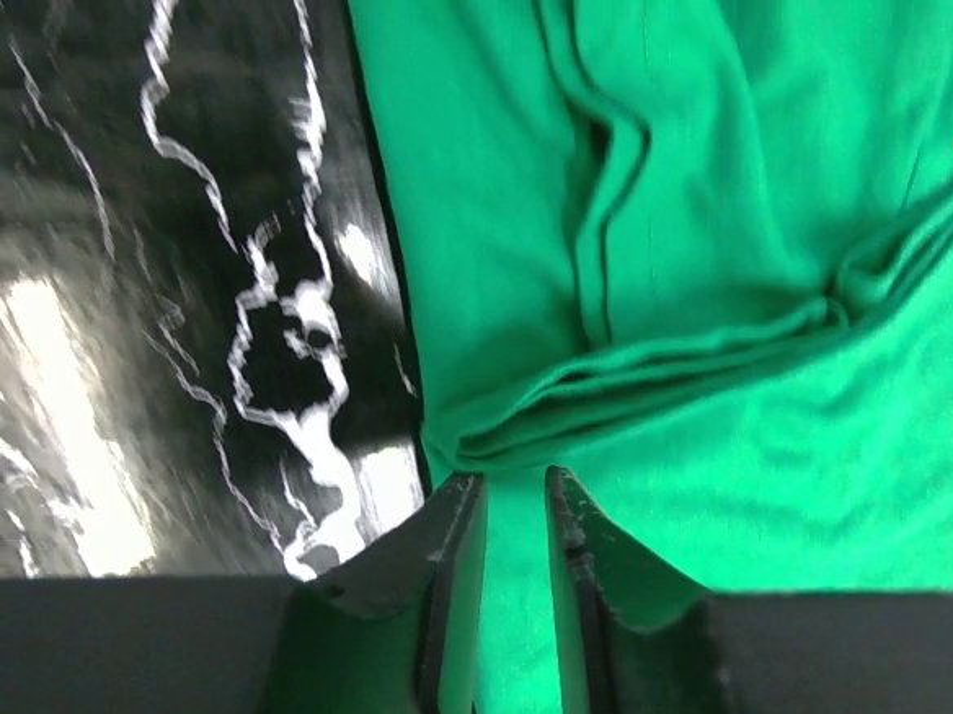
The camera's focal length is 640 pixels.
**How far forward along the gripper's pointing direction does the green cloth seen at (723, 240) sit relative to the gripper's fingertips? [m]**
~0.052 metres.

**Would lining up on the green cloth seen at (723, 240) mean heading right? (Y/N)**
Y.

